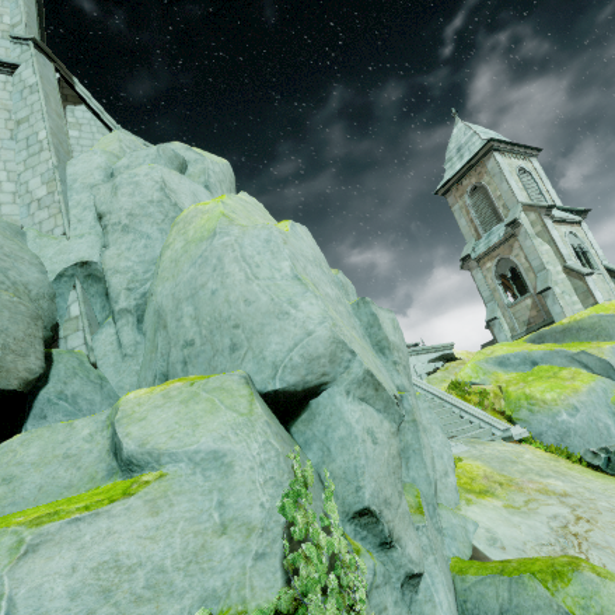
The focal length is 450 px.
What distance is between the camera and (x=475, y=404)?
1643cm

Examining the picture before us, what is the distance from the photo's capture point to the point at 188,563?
3.94 m

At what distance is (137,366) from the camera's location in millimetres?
9438

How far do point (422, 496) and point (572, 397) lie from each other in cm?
1071

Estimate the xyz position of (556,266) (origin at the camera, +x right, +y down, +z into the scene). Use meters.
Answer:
(15.09, -2.46, 26.74)

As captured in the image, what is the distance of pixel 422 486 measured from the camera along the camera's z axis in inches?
288

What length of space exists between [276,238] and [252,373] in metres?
2.15

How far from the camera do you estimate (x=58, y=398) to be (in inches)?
320

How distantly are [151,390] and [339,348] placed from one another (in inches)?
96.8

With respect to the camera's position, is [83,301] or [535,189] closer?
[83,301]

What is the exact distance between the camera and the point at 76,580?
3.56 meters

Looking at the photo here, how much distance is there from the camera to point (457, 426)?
14155 mm

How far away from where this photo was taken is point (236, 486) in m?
4.43

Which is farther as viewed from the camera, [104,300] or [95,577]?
[104,300]

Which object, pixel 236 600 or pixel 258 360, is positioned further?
pixel 258 360

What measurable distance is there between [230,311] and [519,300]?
26.4 meters

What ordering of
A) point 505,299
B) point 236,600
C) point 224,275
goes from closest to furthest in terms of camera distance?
point 236,600, point 224,275, point 505,299

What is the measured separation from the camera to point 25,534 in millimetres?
3653

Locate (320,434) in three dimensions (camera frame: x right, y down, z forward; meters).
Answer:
(0.18, 1.73, 6.09)

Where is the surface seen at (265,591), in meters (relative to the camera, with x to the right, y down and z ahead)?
(-0.37, 2.53, 3.99)

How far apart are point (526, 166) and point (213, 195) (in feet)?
91.1

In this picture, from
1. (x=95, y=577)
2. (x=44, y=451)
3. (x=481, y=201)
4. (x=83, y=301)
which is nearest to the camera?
(x=95, y=577)

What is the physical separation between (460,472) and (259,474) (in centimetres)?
754
